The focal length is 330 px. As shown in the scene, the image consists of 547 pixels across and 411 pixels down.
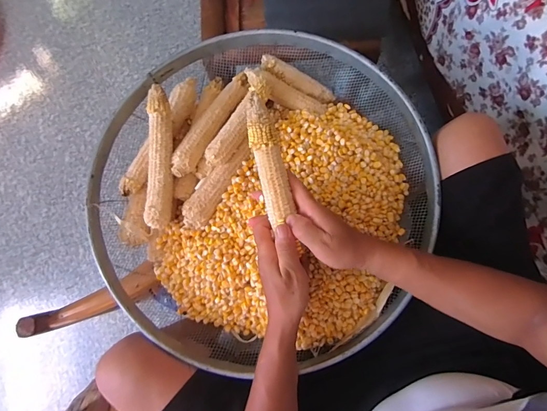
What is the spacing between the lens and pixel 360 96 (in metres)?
0.55

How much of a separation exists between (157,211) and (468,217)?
1.412 feet

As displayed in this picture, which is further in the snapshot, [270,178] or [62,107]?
[62,107]

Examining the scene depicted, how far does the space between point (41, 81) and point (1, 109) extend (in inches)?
5.96

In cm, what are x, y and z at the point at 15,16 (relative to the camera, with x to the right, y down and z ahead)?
(-86.5, -63.2, 113.5)

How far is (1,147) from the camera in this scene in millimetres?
1059

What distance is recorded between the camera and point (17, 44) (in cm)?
111.3

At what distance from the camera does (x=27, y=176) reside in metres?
1.03

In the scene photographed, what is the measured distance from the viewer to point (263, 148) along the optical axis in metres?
0.41

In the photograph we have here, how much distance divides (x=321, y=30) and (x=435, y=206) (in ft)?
1.44

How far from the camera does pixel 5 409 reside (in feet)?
2.95

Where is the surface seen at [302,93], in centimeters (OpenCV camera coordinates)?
(4.8, -18.2, 54.4)

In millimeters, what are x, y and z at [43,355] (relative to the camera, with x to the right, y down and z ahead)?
(-631, 412, 927)

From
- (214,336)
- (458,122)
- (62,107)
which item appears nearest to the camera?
(458,122)

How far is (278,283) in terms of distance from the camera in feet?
1.30

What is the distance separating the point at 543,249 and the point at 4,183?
1375 millimetres

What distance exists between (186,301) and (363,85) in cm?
44.2

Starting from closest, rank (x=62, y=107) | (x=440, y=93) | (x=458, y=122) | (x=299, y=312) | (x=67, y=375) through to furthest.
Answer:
(x=299, y=312), (x=458, y=122), (x=440, y=93), (x=67, y=375), (x=62, y=107)

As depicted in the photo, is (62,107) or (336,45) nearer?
(336,45)

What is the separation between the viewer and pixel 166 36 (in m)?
1.07

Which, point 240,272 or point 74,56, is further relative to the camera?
point 74,56

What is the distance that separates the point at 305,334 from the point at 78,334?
75.9 cm

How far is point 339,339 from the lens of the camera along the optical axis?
1.565 ft
